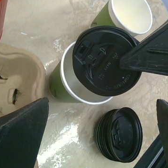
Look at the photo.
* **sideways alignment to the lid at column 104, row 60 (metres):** right: 0.001
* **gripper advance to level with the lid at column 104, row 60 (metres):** 0.064
